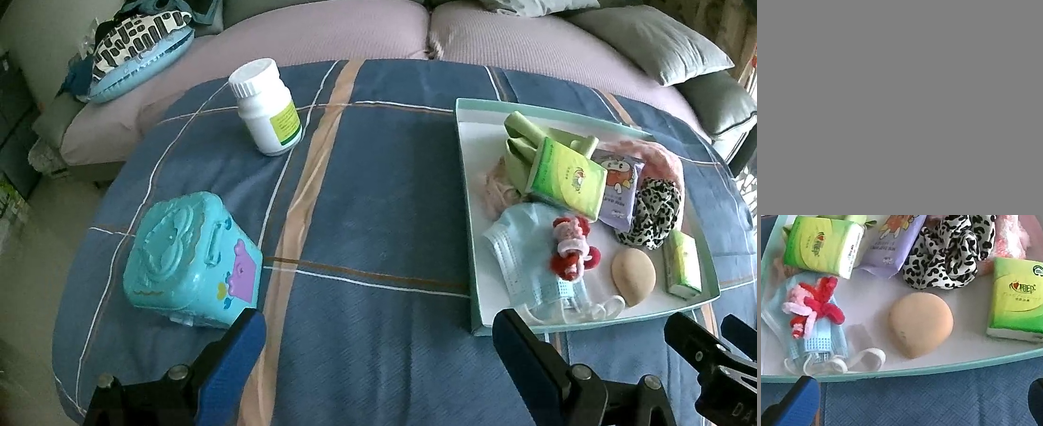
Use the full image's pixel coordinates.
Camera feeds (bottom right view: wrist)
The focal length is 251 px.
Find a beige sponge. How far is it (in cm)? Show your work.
Pixel: (920, 324)
Endpoints: (892, 334), (951, 310)
Size in pixels = √((951 - 892)² + (334 - 310)²) = 64 px
True size ≈ 4.7 cm
Distance from the camera = focal length · true size / size in pixels = 251 · 4.7 / 64 = 18.4 cm
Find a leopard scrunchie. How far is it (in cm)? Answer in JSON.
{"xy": [950, 252], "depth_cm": 19.3}
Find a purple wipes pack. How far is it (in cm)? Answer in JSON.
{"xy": [899, 234], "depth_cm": 20.3}
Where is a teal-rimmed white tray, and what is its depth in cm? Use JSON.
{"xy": [972, 320], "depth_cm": 19.4}
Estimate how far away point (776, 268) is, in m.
0.243
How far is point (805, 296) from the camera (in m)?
0.177
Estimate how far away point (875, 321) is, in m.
0.205
